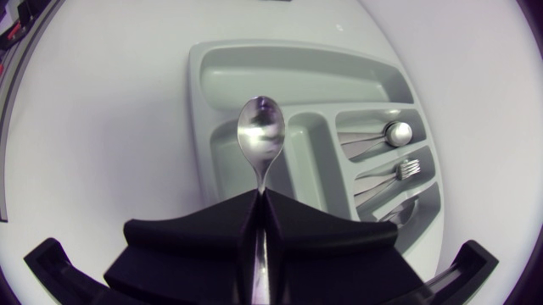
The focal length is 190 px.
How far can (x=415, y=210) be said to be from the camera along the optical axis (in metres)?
0.249

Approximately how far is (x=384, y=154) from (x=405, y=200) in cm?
10.0

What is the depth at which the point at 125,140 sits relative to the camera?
0.485ft

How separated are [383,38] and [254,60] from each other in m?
0.501

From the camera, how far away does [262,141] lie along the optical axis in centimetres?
11.0

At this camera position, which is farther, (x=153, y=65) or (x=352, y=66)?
(x=352, y=66)

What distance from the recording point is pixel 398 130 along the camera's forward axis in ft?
0.866

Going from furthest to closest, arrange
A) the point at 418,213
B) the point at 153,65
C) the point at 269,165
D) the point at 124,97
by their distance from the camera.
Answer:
the point at 418,213 > the point at 153,65 > the point at 124,97 > the point at 269,165

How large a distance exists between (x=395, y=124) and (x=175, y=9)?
392mm

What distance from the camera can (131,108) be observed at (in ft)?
0.516

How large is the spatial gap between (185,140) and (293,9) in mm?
316

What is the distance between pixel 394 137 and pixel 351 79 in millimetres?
119

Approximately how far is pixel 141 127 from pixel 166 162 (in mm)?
43

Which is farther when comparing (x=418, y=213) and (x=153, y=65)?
(x=418, y=213)

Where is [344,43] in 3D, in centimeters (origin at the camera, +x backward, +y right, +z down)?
(-32.6, 16.3, -19.9)

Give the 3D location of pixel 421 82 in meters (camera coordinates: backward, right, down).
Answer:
(-0.404, 0.460, -0.177)

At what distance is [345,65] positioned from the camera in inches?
9.70

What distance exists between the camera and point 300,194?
0.149m

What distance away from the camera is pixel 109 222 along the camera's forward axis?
0.120m

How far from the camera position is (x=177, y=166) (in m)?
0.160

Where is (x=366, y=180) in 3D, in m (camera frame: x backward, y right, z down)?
(-0.225, 0.134, 0.049)

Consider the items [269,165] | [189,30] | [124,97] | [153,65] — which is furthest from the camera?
[189,30]

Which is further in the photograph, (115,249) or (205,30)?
(205,30)
